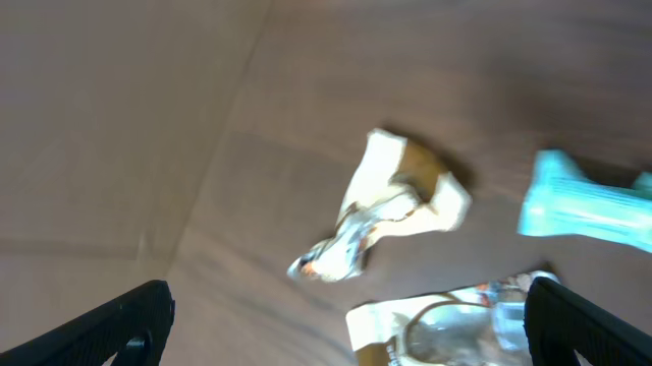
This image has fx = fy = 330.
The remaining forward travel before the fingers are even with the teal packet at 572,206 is 19 cm.
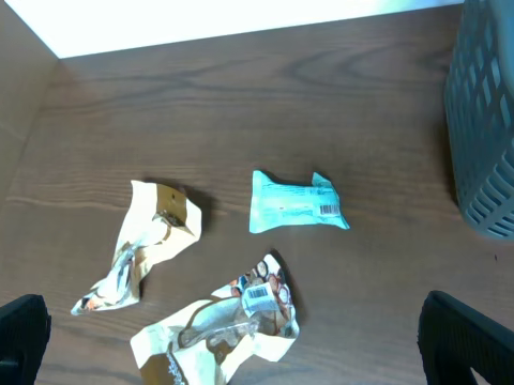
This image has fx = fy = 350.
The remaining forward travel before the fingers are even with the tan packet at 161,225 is 34 cm.
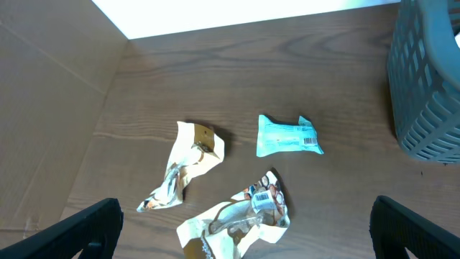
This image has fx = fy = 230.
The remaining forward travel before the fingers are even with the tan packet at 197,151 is 34 cm.
